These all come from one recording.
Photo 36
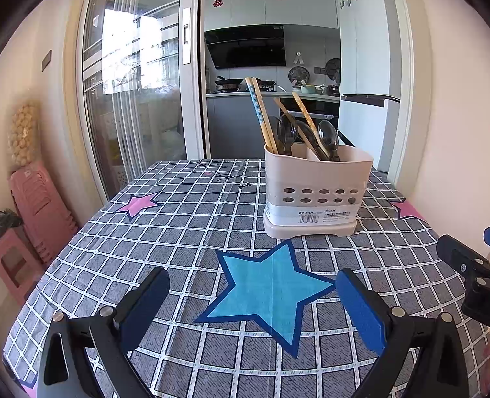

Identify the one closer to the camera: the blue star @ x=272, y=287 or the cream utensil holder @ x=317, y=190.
The blue star.
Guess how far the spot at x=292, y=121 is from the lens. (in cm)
About 29.2 cm.
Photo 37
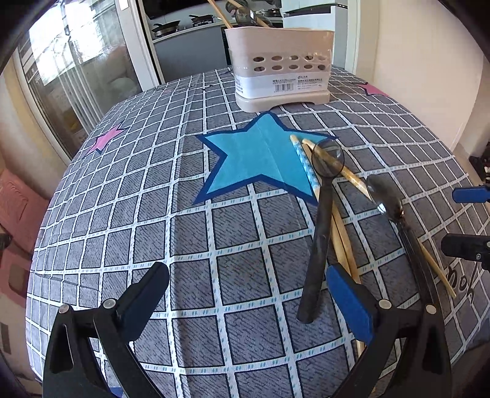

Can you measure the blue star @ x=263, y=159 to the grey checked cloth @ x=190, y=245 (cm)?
About 11.0 cm.
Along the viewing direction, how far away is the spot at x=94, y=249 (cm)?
About 14.9 cm.
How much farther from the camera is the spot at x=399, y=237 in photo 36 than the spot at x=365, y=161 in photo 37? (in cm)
9.6 cm.
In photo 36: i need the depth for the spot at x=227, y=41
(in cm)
About 181.2 cm.
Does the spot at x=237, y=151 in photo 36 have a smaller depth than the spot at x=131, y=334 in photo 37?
Nope.
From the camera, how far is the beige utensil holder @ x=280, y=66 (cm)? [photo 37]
About 19.8 cm.
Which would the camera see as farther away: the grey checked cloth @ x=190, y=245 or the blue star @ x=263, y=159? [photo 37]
The blue star.
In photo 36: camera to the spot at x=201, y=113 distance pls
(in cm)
About 60.7 cm.
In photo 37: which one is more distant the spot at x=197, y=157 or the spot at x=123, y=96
The spot at x=123, y=96.
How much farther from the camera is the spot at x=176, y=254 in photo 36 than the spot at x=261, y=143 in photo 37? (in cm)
6.9 cm.
